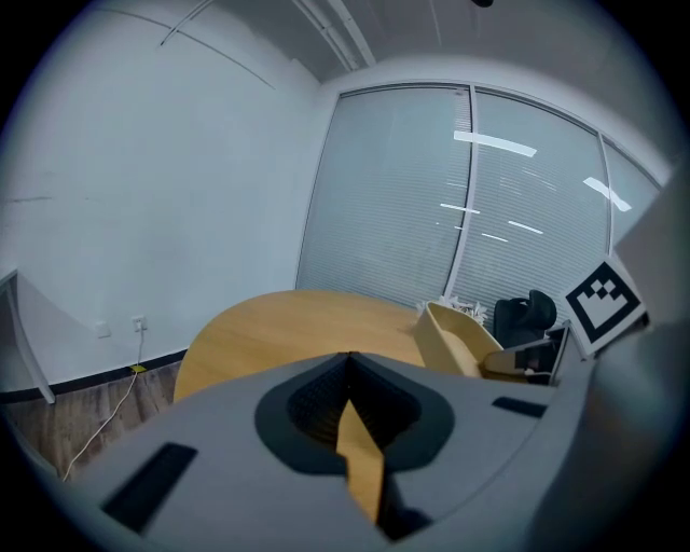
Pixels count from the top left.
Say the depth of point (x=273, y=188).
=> Roughly 0.852 m.
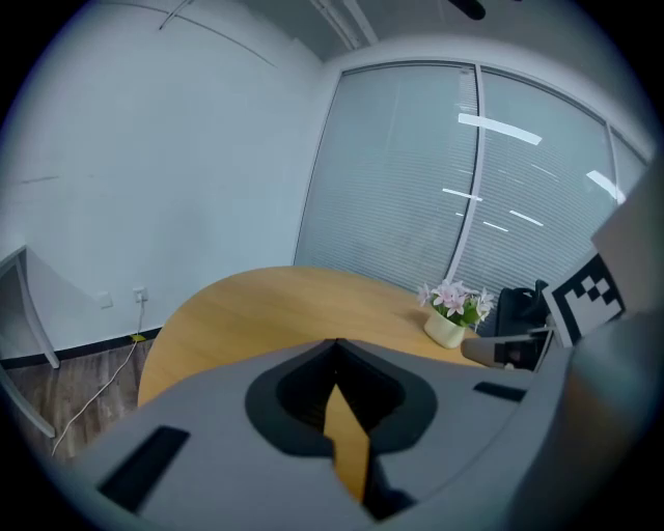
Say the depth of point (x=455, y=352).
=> Roughly 0.325 m.
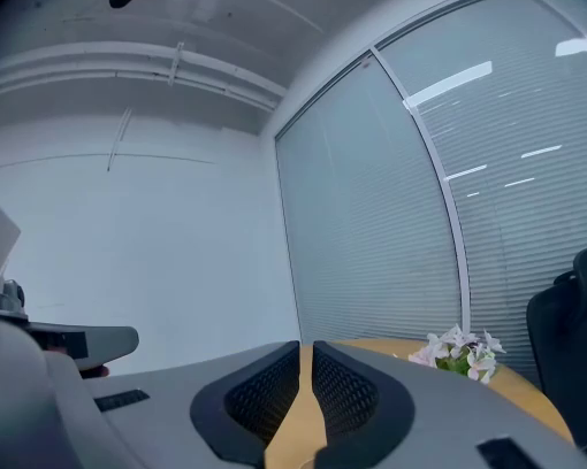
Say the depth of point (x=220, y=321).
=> Roughly 0.902 m.
